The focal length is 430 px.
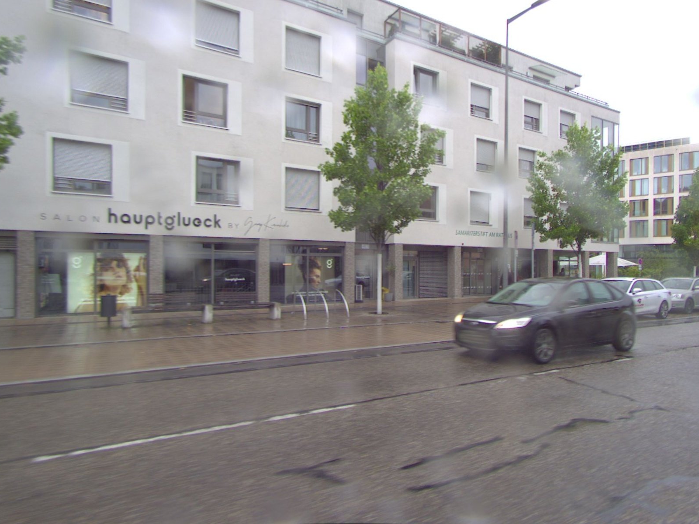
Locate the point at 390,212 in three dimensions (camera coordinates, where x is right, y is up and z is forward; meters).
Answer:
(1.49, 1.70, 15.42)

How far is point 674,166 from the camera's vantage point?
6699 cm

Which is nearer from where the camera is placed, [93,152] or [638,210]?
[93,152]

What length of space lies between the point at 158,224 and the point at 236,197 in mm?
3250

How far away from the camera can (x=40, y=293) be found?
14.8 metres

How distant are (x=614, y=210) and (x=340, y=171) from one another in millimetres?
15307

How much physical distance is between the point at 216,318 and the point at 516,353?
9.27 m

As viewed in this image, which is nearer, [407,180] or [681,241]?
[407,180]

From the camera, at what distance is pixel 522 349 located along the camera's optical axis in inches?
309

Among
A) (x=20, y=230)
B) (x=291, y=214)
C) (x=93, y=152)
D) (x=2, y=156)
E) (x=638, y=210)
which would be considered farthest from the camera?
(x=638, y=210)

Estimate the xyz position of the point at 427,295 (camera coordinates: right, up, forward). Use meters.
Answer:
(4.24, -1.73, 23.33)

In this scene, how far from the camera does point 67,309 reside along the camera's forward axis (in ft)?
49.8

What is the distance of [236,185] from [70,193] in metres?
5.87

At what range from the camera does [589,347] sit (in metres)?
8.51

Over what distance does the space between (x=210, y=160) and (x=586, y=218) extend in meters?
18.1

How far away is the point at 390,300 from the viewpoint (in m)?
21.9

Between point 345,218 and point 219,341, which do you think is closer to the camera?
point 219,341

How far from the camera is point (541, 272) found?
28.5 metres

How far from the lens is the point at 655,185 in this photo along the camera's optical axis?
68.7m

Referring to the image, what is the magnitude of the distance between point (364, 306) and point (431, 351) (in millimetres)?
7794

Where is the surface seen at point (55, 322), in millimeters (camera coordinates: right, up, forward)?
(-10198, -2029, 15002)

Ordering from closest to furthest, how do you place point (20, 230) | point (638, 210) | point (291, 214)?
point (20, 230)
point (291, 214)
point (638, 210)

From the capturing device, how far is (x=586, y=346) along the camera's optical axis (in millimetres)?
8444
